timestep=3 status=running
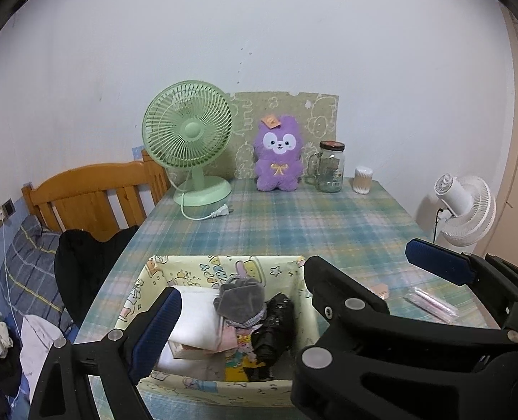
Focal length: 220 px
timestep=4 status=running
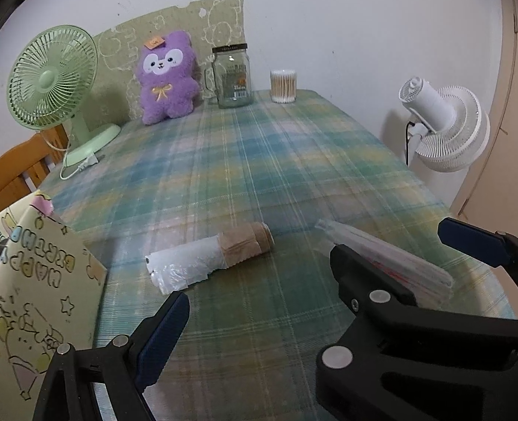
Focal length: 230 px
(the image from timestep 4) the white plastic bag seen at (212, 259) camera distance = 15cm
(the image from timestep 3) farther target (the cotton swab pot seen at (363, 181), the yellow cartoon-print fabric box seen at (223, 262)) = the cotton swab pot
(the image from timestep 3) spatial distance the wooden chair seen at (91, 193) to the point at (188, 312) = 81cm
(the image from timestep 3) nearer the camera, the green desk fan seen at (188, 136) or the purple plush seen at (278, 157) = the green desk fan
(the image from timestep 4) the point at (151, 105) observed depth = 42cm
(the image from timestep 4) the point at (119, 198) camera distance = 25cm
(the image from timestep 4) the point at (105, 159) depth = 35cm
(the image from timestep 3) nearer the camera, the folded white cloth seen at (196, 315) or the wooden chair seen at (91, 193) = the folded white cloth
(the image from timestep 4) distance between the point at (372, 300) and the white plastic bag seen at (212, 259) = 12cm
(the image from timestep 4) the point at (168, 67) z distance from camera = 39cm
